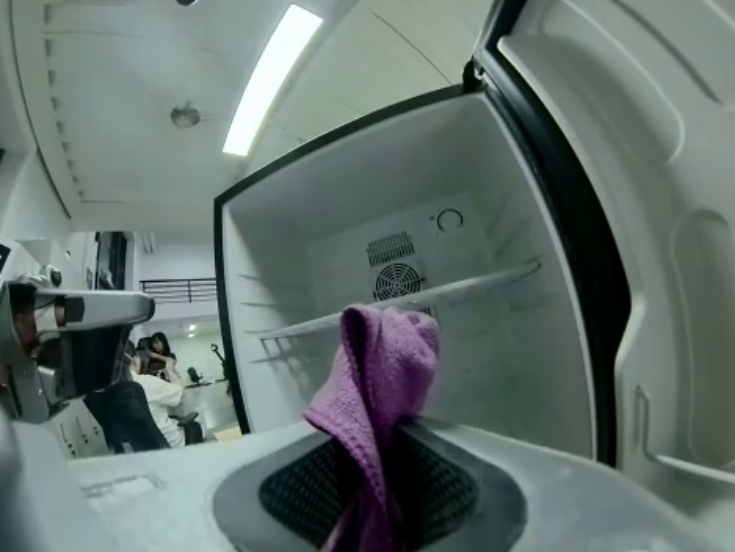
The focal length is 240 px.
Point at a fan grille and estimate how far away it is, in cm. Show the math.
Location: (395, 283)
Endpoints: (376, 284), (418, 274)
Apparent span = sqrt((418 - 376)^2 + (284 - 274)^2) = 43 px
Real span: about 8.1 cm
Distance = focal length * real span / apparent span = 240 * 8.1 / 43 = 45.2 cm
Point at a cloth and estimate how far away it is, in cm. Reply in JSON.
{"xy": [380, 389], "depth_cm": 9.1}
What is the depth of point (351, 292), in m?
0.462
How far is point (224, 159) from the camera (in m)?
1.899
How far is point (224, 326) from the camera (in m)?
0.283
